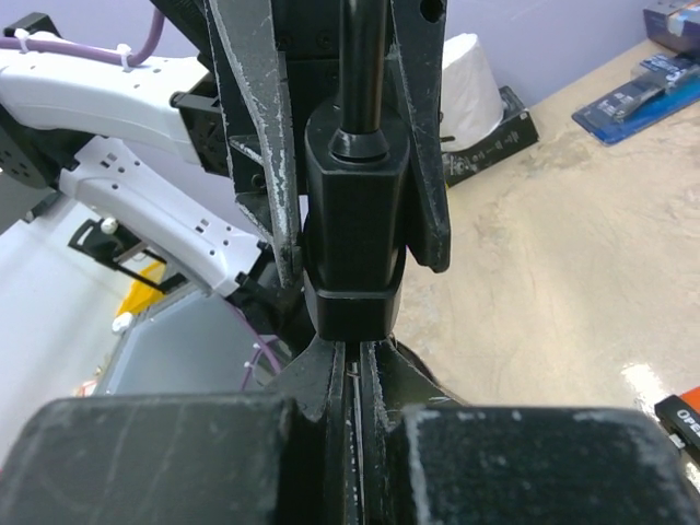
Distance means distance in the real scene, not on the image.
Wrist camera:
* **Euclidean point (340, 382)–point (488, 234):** 46.9cm
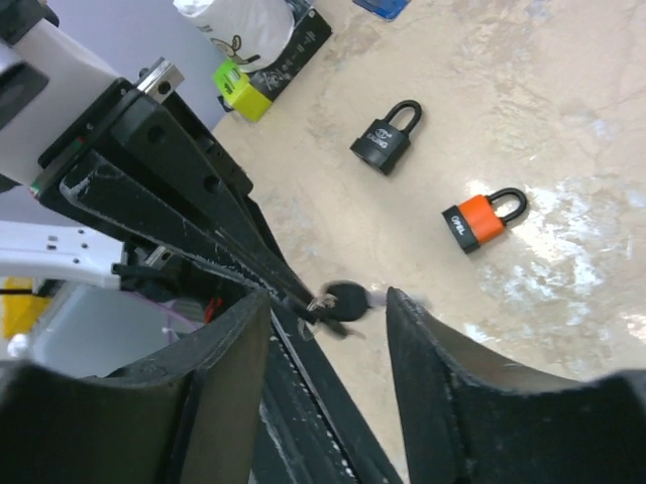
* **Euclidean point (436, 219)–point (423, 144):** 9.2cm
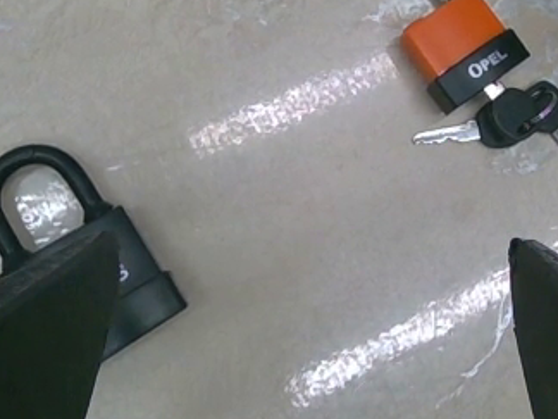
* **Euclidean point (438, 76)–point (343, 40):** 4.7cm
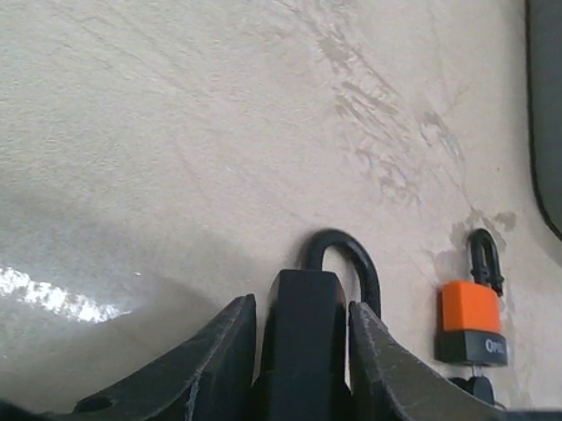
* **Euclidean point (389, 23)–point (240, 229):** 16.0cm
